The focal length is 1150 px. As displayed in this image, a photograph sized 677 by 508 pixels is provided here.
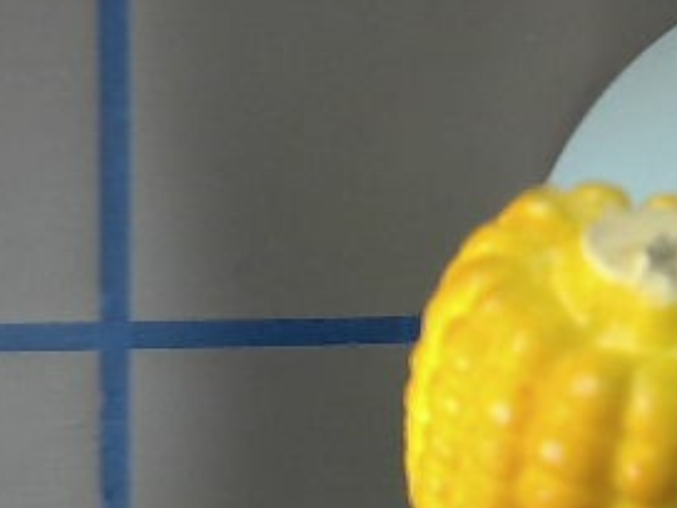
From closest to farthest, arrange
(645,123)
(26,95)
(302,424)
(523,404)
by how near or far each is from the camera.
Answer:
(523,404) < (645,123) < (26,95) < (302,424)

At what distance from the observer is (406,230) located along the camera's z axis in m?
0.401

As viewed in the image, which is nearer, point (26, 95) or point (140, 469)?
point (26, 95)

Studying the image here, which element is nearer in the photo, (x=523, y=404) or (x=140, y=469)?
(x=523, y=404)

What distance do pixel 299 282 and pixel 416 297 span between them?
0.134 ft

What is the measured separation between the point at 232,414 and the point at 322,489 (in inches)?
1.67

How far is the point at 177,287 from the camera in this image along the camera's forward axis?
405 millimetres

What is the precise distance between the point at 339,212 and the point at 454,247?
0.137ft

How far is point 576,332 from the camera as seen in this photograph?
111mm

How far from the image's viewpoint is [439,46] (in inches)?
15.21

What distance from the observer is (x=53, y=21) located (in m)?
0.384

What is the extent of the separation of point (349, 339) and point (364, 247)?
0.109ft

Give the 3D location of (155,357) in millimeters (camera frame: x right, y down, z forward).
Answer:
(-61, 35, 410)

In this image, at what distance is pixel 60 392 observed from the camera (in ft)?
1.354

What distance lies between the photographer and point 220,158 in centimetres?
39.5

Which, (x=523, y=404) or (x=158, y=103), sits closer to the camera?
(x=523, y=404)

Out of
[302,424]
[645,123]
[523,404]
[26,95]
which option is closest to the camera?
[523,404]

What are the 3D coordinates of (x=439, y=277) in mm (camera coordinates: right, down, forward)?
(35, 8, 404)

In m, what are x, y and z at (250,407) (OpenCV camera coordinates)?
(-0.030, 0.053, 0.415)

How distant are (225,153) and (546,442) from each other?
0.974 ft

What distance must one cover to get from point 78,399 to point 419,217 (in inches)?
5.16

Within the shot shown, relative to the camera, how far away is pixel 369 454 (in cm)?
41.9

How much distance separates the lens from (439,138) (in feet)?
1.291
